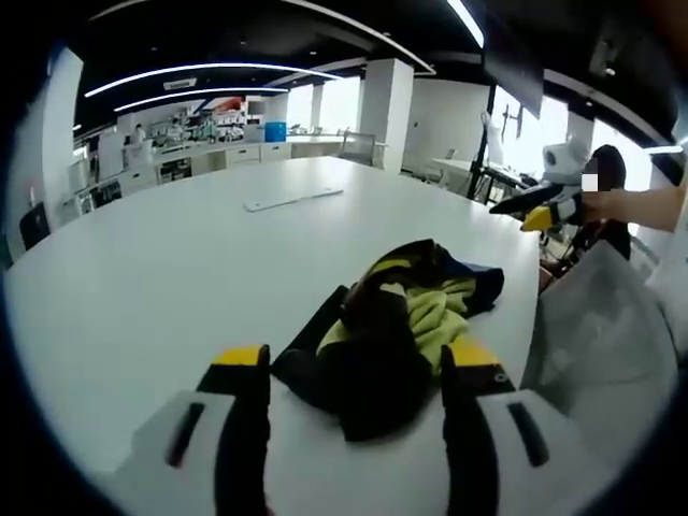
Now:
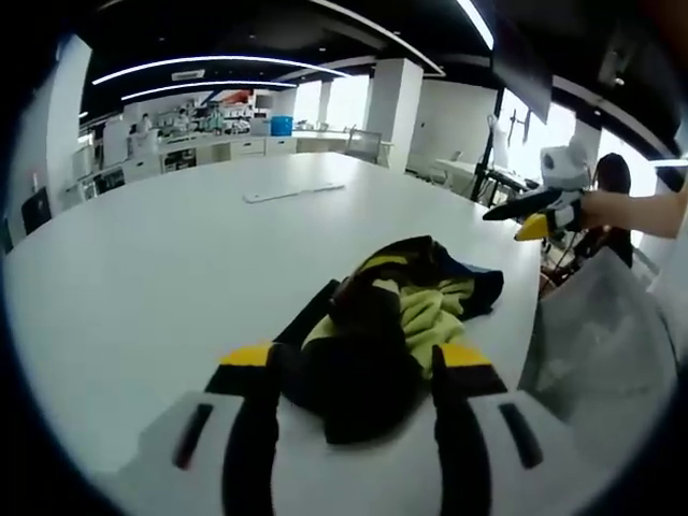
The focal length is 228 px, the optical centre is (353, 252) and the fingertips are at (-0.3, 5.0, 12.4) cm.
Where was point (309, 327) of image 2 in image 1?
[322, 332]
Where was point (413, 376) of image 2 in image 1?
[423, 374]
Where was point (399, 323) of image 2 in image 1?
[407, 323]
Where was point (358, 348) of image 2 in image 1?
[369, 349]
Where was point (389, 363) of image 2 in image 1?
[399, 364]
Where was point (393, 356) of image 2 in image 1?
[403, 356]
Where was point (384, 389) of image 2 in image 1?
[396, 388]
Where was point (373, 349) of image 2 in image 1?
[384, 351]
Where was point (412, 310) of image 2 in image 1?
[419, 311]
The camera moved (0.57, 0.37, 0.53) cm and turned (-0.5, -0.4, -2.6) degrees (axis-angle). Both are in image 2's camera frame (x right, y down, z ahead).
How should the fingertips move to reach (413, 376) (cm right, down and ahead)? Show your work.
Same point in image 1: (423, 374)
Lens distortion: too large to triangulate
Estimated depth ~ 15.3 cm
Right of the camera ~ 4.6 cm
Down from the camera ~ 9.6 cm
From the fingertips = (right, down, depth) - fingertips = (4.6, 9.6, 15.3) - (-0.3, 5.0, 12.4) = (4.9, 4.6, 2.9) cm
If I closed now, would that point be between the fingertips? no
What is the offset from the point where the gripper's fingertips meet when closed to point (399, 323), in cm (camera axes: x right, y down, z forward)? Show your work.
Same point in image 1: (407, 323)
Lens distortion: small
With the camera's turn undone = (407, 323) rotated by (0.5, 0.4, 2.6) degrees = (405, 323)
Disparity in x = 405 - 399 = 6 px, too small to triangulate
Estimated depth ~ 18.5 cm
Right of the camera ~ 3.9 cm
Down from the camera ~ 6.0 cm
From the fingertips = (right, down, depth) - fingertips = (3.9, 6.0, 18.5) - (-0.3, 5.0, 12.4) = (4.2, 1.0, 6.1) cm
If I closed now, would that point be between the fingertips? no
